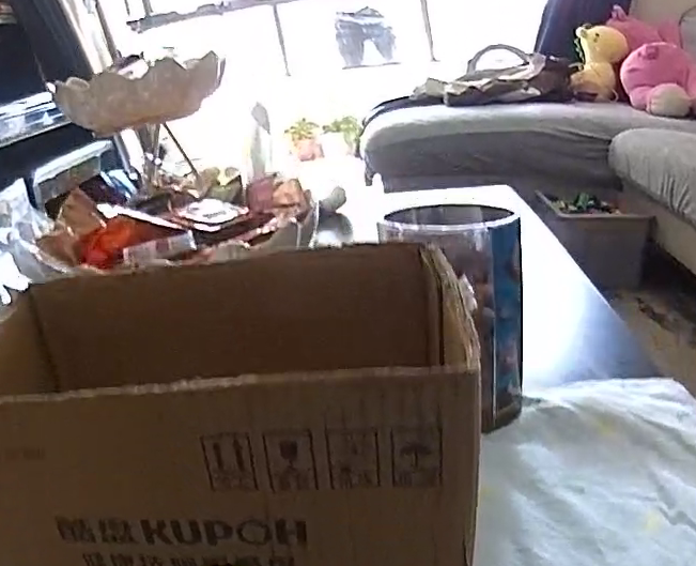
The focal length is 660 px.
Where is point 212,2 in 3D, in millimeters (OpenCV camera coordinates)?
(-770, -1851, 3960)

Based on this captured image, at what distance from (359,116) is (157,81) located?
3605 millimetres

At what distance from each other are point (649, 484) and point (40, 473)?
342 mm

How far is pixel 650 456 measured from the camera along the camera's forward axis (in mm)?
386

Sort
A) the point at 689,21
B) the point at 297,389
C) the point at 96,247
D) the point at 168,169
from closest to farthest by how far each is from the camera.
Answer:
the point at 297,389 → the point at 96,247 → the point at 168,169 → the point at 689,21

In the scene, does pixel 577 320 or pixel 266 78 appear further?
pixel 266 78

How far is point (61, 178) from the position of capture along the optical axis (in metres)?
2.101

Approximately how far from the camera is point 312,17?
13.315 feet

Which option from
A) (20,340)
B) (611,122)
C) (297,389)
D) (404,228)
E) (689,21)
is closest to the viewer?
(297,389)

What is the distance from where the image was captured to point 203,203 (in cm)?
67.7

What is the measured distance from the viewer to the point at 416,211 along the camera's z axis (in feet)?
1.570

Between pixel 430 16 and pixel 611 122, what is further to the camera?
pixel 430 16

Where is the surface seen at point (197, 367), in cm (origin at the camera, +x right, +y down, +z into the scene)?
(-8.5, 4.7, 36.2)

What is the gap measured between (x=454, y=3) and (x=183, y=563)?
4.184 metres

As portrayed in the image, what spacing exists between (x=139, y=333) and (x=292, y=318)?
0.285ft

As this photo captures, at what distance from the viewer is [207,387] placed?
0.206 m

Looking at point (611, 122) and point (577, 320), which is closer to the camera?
point (577, 320)

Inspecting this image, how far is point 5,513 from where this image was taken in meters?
0.229

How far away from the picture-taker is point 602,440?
0.407 meters

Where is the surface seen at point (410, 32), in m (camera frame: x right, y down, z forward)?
(0.455, -1.631, 4.073)

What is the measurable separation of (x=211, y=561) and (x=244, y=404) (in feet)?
0.241

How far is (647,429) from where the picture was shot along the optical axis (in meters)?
0.408

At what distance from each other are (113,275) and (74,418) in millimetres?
149
